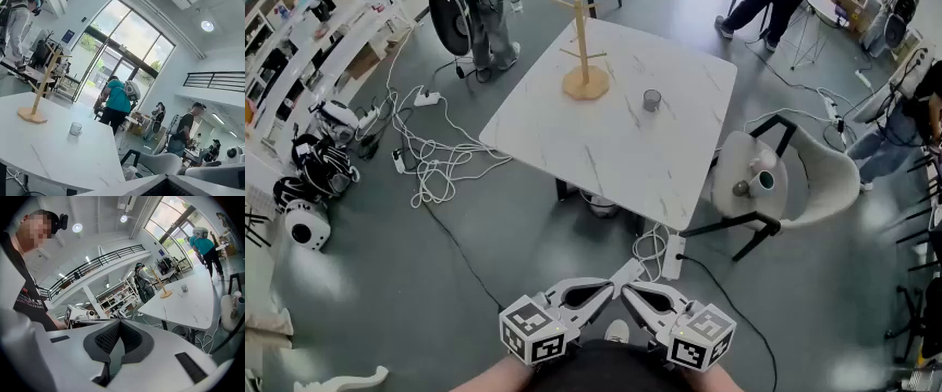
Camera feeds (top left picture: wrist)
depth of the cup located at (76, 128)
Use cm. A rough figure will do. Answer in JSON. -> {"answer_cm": 61}
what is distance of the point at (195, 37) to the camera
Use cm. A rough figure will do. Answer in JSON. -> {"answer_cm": 454}
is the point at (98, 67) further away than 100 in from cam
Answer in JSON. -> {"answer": true}
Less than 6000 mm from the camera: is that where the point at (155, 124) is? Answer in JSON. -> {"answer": true}
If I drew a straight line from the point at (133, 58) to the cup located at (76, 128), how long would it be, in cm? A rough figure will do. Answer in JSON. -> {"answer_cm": 474}
